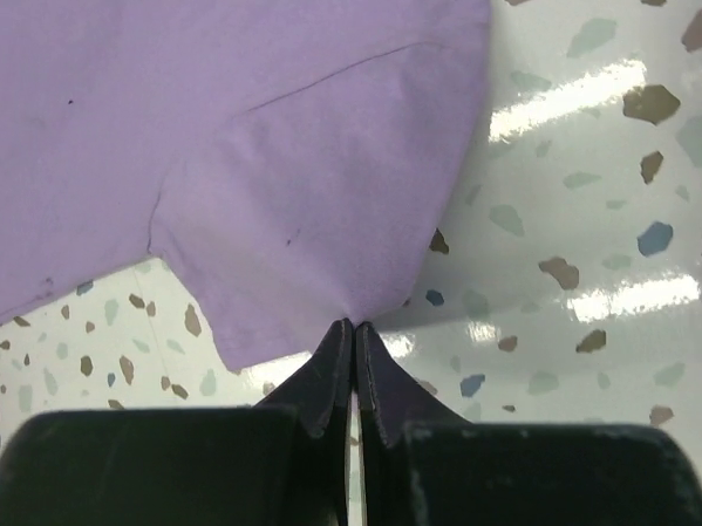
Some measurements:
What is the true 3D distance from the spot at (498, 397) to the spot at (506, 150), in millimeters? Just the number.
123
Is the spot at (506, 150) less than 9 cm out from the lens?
No
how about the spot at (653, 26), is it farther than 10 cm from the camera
Yes
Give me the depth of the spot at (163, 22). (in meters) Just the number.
0.269
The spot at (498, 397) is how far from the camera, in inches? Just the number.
9.1
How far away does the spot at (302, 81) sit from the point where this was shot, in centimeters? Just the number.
23.8
